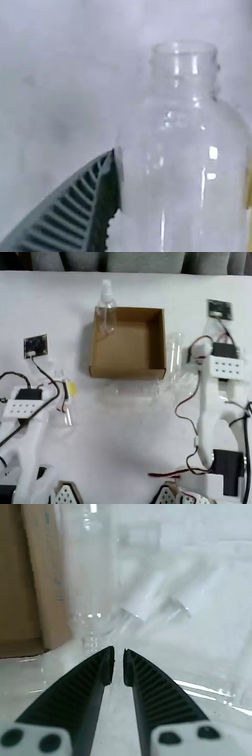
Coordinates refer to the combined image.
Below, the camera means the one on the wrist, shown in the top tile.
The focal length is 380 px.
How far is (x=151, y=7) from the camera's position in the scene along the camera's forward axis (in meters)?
0.15

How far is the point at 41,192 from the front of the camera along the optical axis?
160 mm

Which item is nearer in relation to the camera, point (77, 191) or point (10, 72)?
point (77, 191)

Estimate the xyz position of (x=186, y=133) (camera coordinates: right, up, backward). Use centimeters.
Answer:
(2.1, -0.3, -12.9)

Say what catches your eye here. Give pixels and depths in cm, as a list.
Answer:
- capless bottle (185, 113): 13.0 cm

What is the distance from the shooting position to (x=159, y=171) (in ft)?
0.43

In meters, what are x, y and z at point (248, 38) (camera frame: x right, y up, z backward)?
(0.051, 0.036, -0.153)

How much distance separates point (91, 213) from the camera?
10.1cm

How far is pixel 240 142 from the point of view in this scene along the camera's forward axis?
0.13 m

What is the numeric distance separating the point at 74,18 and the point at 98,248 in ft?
0.32

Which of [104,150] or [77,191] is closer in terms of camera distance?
[77,191]

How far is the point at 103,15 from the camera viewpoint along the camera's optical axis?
15.5 centimetres

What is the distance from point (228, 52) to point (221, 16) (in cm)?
1.5

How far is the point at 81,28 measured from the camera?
0.16m

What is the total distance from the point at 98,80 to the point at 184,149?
0.161 ft

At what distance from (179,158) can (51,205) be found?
47mm

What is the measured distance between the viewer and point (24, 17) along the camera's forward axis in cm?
15.7
